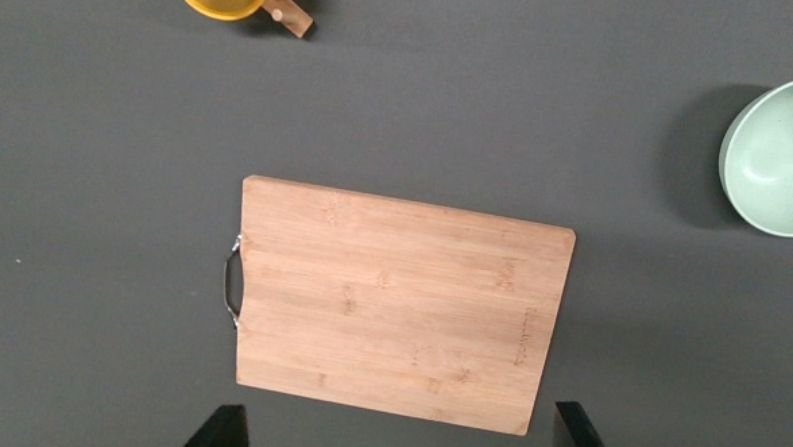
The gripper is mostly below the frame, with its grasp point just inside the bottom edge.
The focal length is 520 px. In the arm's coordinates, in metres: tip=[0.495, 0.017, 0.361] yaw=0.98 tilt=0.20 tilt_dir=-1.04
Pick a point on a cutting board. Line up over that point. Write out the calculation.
Cutting board: at (397, 307)
Spot straight below the gripper: (457, 202)
Error right in the image ≈ -0.063 m
Error up in the image ≈ -0.109 m
Image right, in the arm's axes = (cos(yaw), sin(yaw)) = (cos(0.98), sin(0.98)) = (0.557, 0.830)
Image up, in the arm's axes = (-sin(yaw), cos(yaw)) = (-0.830, 0.557)
Move = error right · image right + error up · image up = -0.063 · (0.557, 0.830) + (-0.109) · (-0.830, 0.557) = (0.055, -0.113) m
Goal = tip + move = (0.495, 0.017) + (0.055, -0.113) = (0.550, -0.096) m
Length of the move = √(0.055² + (-0.113)²) = 0.126 m
Lined up to begin with (within 0.02 m)? 0.126 ≥ 0.02, so no
